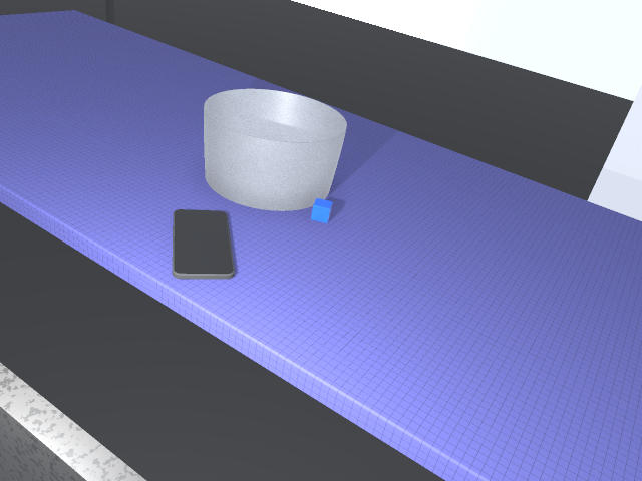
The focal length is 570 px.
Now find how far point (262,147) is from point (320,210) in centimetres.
about 12 centimetres
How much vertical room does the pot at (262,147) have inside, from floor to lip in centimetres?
about 11 centimetres
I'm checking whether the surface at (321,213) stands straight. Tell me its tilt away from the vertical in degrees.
about 1 deg
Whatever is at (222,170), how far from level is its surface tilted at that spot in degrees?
about 85 deg
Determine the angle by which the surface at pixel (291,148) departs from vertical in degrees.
about 2 deg
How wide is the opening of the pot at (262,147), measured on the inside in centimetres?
about 21 centimetres
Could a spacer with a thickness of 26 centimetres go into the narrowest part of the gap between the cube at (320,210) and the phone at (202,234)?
no
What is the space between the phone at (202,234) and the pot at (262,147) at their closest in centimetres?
about 4 centimetres
